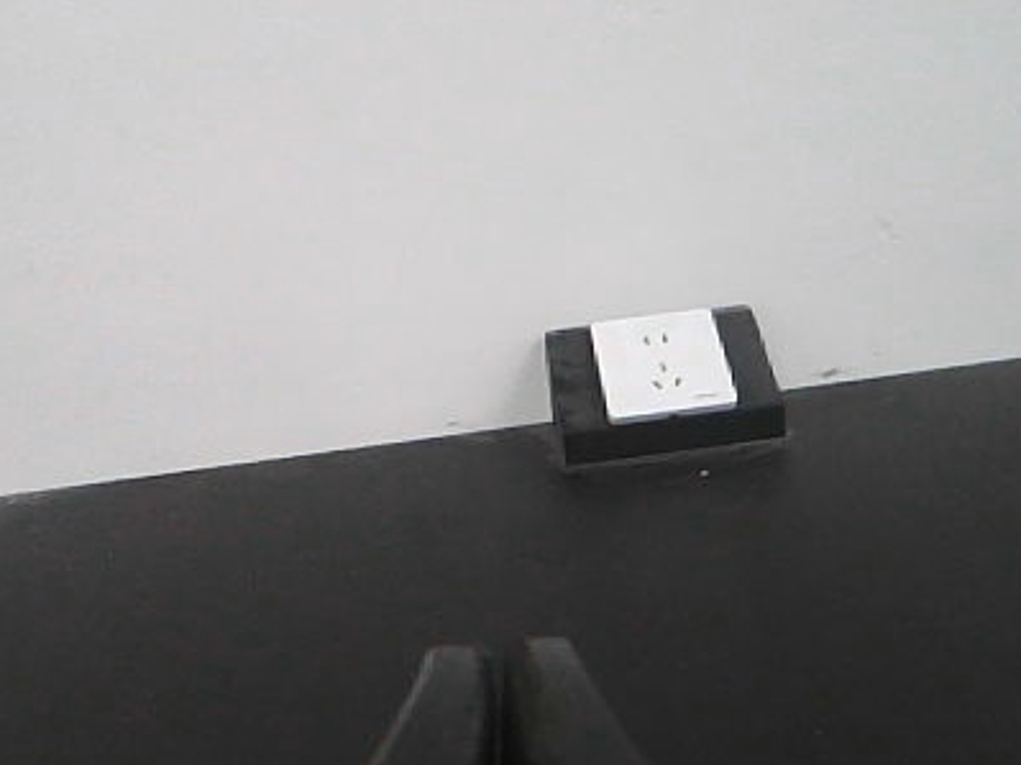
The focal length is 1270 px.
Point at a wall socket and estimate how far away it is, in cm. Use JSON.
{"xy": [664, 367], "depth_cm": 84.3}
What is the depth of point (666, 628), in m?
0.61
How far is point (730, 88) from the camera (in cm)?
83.3
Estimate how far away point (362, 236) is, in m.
0.85
